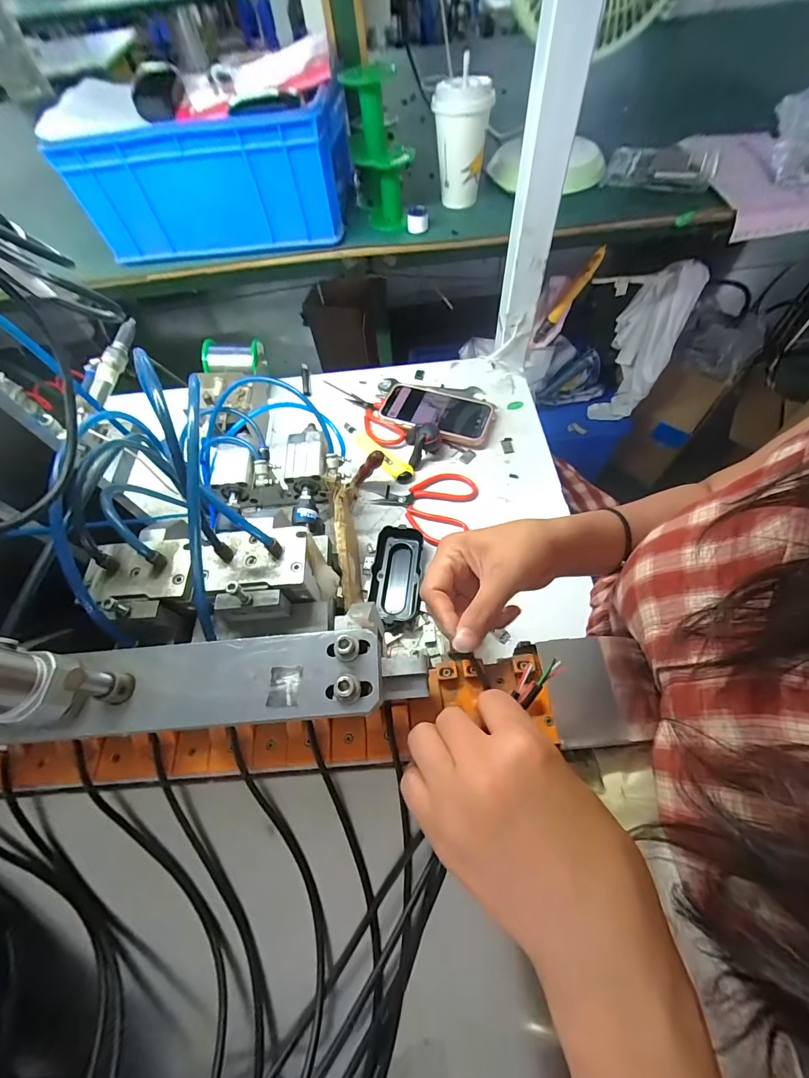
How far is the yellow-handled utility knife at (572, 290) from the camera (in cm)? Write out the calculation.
Opposite edges: (601, 246), (537, 348)
True size parallel to the image plane ≈ 23.3 cm
Apparent size = √((601 - 537)² + (348 - 246)²) = 120 px
Focal length ≈ 390 px
Distance = focal length × true size / apparent size = 390 × 23.3 / 120 = 75.7 cm
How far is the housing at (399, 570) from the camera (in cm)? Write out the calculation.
Opposite edges: (401, 527), (392, 626)
True size parallel to the image plane ≈ 10.9 cm
Apparent size = √((401 - 392)² + (626 - 527)²) = 99 px
Distance = focal length × true size / apparent size = 390 × 10.9 / 99 = 42.9 cm
